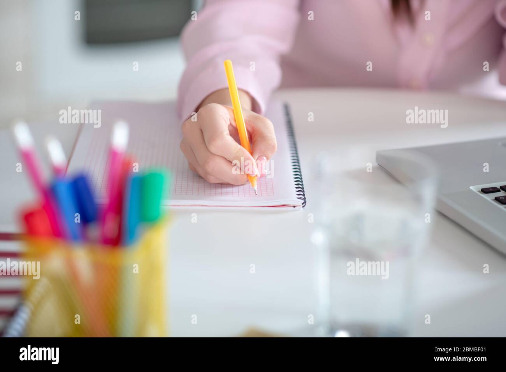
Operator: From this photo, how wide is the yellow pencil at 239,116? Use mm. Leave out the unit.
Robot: 7
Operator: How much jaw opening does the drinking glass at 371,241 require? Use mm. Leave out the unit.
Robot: 68
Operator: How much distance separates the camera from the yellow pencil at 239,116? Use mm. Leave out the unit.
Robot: 711
